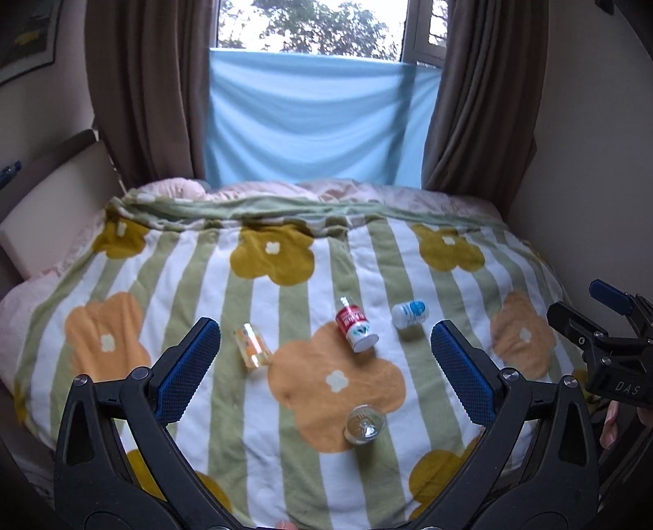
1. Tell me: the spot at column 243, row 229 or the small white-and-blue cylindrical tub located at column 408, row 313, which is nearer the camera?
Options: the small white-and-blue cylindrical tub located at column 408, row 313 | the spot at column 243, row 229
the small white-and-blue cylindrical tub located at column 408, row 313
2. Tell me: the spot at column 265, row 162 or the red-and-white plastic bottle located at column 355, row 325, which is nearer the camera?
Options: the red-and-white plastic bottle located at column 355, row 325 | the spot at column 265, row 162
the red-and-white plastic bottle located at column 355, row 325
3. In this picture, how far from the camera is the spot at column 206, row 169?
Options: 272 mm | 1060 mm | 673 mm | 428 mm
1060 mm
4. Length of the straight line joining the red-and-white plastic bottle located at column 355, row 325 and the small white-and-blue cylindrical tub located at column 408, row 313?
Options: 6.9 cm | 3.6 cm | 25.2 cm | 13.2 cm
13.2 cm
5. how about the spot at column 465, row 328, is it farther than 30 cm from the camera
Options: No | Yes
Yes
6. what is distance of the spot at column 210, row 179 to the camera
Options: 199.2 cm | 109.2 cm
109.2 cm
